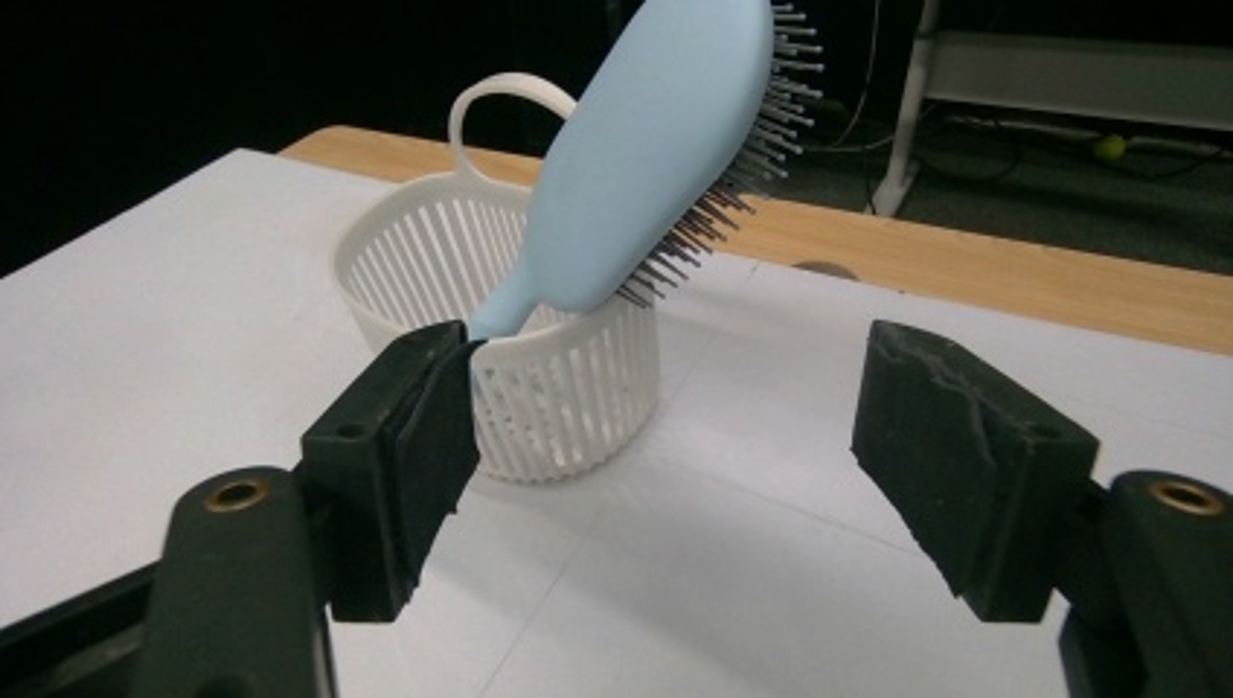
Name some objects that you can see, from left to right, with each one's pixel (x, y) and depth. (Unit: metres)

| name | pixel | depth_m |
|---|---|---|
| white plastic basket | [556, 399] | 0.231 |
| light blue hairbrush | [696, 106] | 0.158 |

